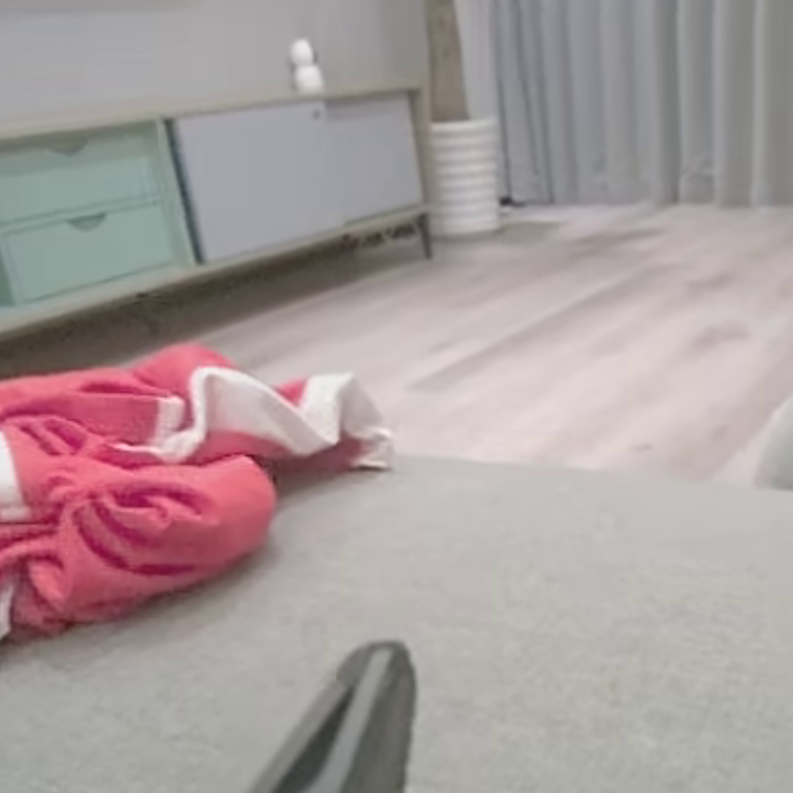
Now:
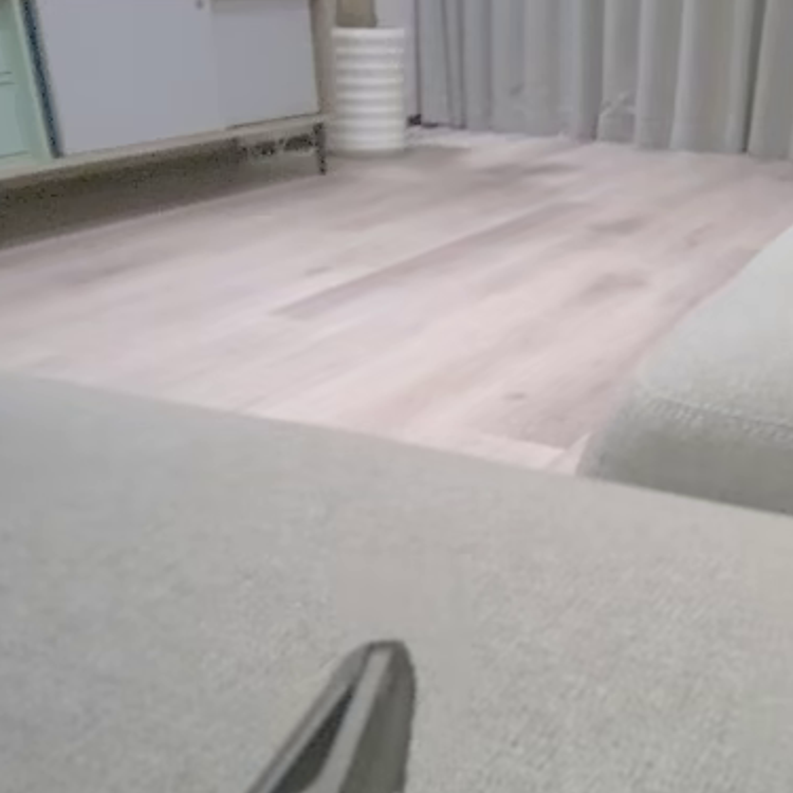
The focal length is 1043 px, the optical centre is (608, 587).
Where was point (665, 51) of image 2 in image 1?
[739, 115]
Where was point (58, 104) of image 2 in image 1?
[198, 217]
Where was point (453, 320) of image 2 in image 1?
[572, 382]
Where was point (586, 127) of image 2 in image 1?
[668, 193]
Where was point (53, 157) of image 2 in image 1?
[197, 264]
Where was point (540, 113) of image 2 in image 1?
[623, 183]
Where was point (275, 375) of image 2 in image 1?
[420, 443]
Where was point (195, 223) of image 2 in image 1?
[322, 313]
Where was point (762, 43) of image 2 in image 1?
out of view
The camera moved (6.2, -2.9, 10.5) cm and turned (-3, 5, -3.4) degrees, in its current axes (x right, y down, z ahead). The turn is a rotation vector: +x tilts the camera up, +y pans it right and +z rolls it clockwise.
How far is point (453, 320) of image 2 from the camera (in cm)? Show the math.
In image 1: (572, 382)
Lens distortion: small
With the camera's turn undone = (572, 382) rotated by (3, -5, 3.4) degrees = (494, 319)
Disparity in x = 494 - 453 = 41 px
Pixels from centre = 494 - 608 = -114 px
Depth = (focal length · move right - pixels from centre · move ahead) / disparity = (1043 · 6.2 - (-114) · 10.5) / 41 = (6466.6 - (-1197)) / 41 = 7663.6 / 41 = 186.9 cm
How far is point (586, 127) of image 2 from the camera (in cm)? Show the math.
In image 1: (668, 193)
Lens distortion: small
With the camera's turn undone = (668, 193) rotated by (3, -5, 3.4) degrees = (603, 132)
Disparity in x = 603 - 586 = 17 px
Pixels from centre = 603 - 608 = -5 px
Depth = (focal length · move right - pixels from centre · move ahead) / disparity = (1043 · 6.2 - (-5) · 10.5) / 17 = (6466.6 - (-52.5)) / 17 = 6519.1 / 17 = 383.5 cm
